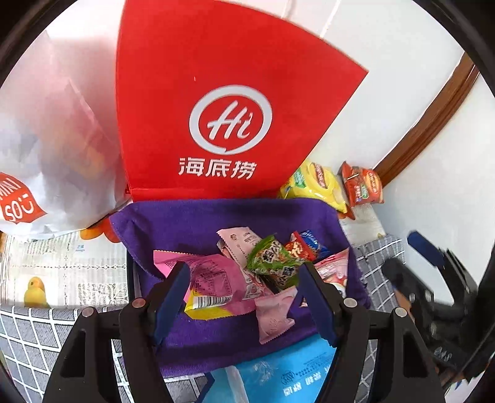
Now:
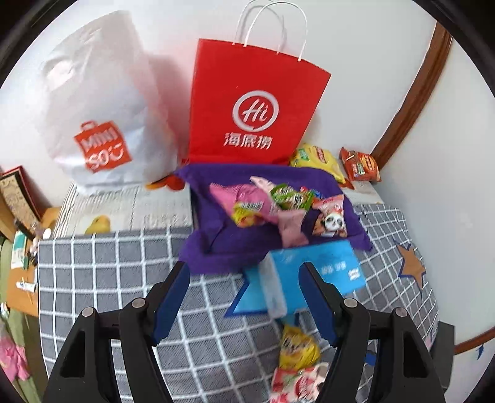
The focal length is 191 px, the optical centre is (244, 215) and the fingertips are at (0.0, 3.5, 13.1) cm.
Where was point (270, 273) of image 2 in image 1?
[240, 389]
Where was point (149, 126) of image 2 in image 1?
[52, 167]
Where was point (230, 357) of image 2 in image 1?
out of view
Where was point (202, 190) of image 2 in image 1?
[144, 253]
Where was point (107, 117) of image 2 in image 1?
out of view
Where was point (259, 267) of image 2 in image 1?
[226, 370]
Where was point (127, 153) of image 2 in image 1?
[38, 206]
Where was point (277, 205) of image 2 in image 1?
[256, 278]
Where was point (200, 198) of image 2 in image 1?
[141, 268]
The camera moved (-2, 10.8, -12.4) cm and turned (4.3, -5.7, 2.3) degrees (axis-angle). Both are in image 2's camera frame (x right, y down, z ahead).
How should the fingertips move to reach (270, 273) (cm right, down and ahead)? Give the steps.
Same point in image 1: (240, 389)
Lens distortion: too large to triangulate
Depth by eye: about 24.5 cm
Right of the camera: about 3.5 cm
Down from the camera: about 7.6 cm
From the fingertips = (right, down, depth) - fingertips = (3.5, 7.6, 24.5) - (0.0, 3.5, 13.1) = (3.5, 4.1, 11.4) cm
Is that point where the fingertips would close? no
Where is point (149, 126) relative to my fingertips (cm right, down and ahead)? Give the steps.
Same point in image 1: (52, 167)
Lens distortion: too large to triangulate
Depth by eye: about 24.6 cm
Right of the camera: about -14.6 cm
Down from the camera: about -13.9 cm
From the fingertips = (right, down, depth) - fingertips = (-14.6, -13.9, 24.6) - (0.0, 3.5, 13.1) = (-14.6, -17.4, 11.5) cm
Is that point where the fingertips would close? no
